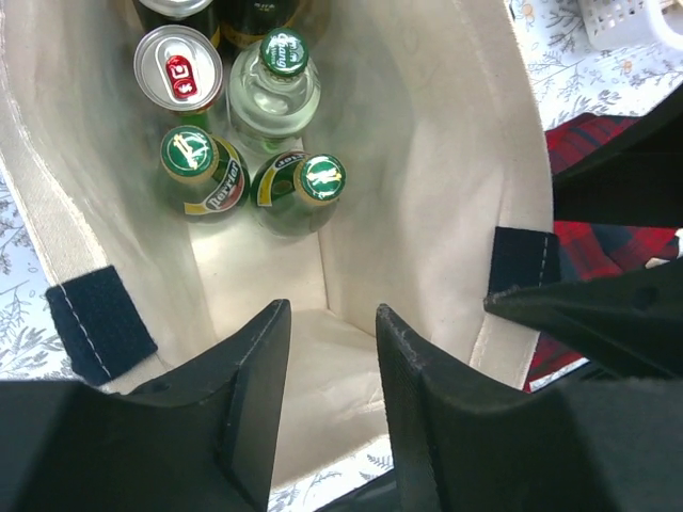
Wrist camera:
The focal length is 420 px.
[request] Which is horizontally closer to the left edge of the image, the Perrier-labelled bottle near <297, 187> or the can near <176, 63>?
[reply] The can.
[request] Suppose someone nudged the can near <176, 63> farther from the gripper. In the camera's view, would it shift right or left?
[reply] Left.
[request] Moving your eyes upward from the bottom of the picture, which do you hit first: the Perrier-labelled bottle near <297, 187> or the can near <176, 63>?
[reply] The Perrier-labelled bottle.
[request] Trimming the image from the bottom edge upward, which of the Perrier-labelled bottle near <297, 187> or the can near <176, 63> stays visible longer?
[reply] The can.
